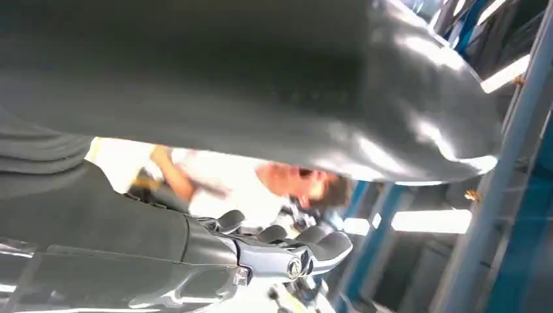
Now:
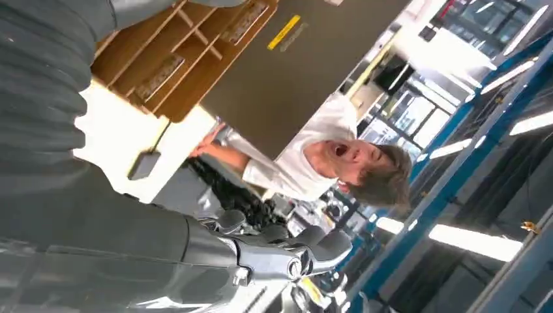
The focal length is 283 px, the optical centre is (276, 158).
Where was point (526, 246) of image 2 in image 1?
[475, 215]
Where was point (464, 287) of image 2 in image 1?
[433, 267]
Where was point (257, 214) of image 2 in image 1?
hidden
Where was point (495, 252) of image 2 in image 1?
[450, 226]
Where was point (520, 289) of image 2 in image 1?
[477, 254]
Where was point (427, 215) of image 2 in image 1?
[386, 208]
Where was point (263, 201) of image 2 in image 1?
hidden
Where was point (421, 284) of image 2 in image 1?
[396, 275]
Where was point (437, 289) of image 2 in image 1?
[411, 276]
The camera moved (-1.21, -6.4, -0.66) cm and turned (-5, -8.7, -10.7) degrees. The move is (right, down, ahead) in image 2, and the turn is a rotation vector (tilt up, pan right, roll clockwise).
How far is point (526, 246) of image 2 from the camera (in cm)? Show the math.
Match in image 1: (475, 215)
Lens distortion: small
Without the rotation = (475, 215) rotated by (5, 8.7, 10.7) degrees = (528, 239)
Disparity in y = 239 - 246 = -7 px, too small to triangulate
Estimated depth ≈ 200.1 cm
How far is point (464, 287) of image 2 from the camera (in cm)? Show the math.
Match in image 1: (433, 267)
Lens distortion: small
Without the rotation = (433, 267) rotated by (5, 8.7, 10.7) degrees = (464, 281)
Disparity in y = 281 - 287 = -6 px, too small to triangulate
Estimated depth ≈ 268.5 cm
